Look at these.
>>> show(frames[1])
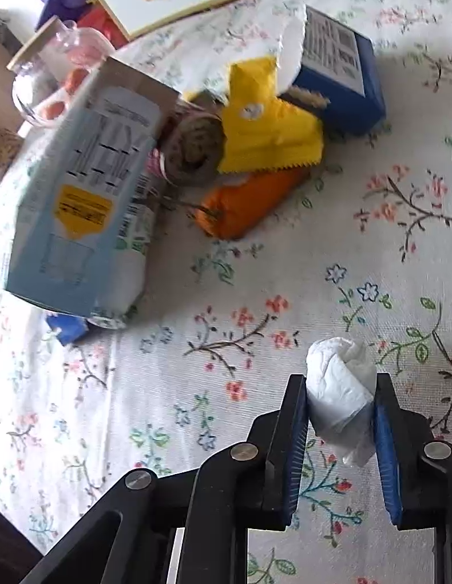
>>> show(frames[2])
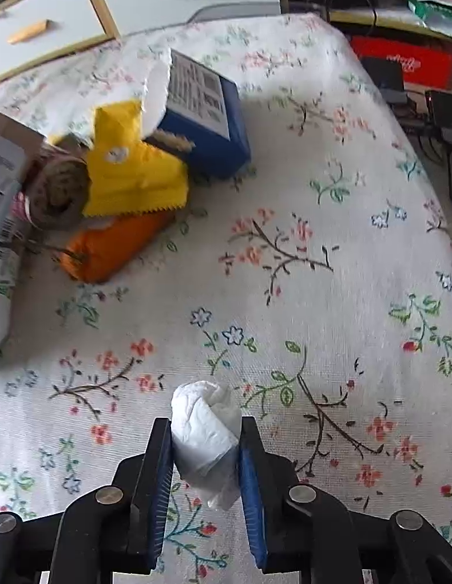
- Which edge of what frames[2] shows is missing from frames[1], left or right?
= right
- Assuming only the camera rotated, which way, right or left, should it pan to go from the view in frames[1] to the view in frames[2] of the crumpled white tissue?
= right
